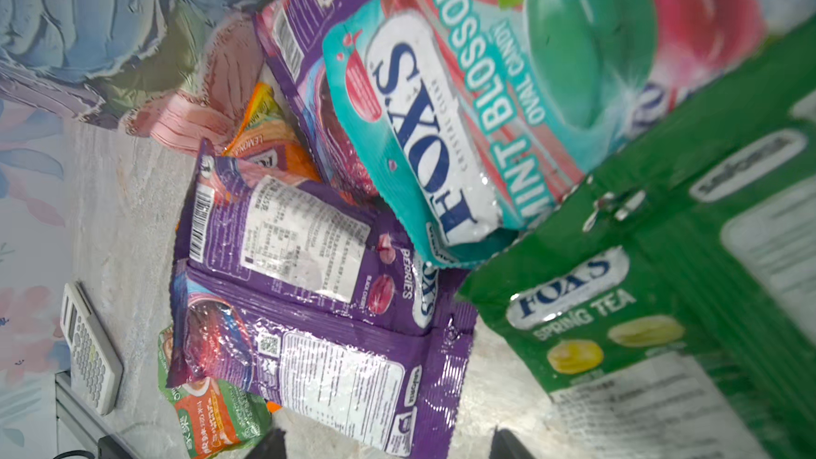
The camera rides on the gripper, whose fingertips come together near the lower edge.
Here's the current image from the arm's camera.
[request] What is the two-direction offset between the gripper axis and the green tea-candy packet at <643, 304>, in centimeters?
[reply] right by 7.7 cm / up by 3.7 cm
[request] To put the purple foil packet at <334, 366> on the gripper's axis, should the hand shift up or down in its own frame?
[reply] down
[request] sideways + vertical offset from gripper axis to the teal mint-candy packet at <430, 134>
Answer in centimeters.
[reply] right by 1.8 cm / up by 7.7 cm
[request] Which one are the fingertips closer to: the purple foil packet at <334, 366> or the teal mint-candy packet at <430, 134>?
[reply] the purple foil packet
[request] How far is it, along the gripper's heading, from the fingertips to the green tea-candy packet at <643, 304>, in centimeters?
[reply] 1.6 cm
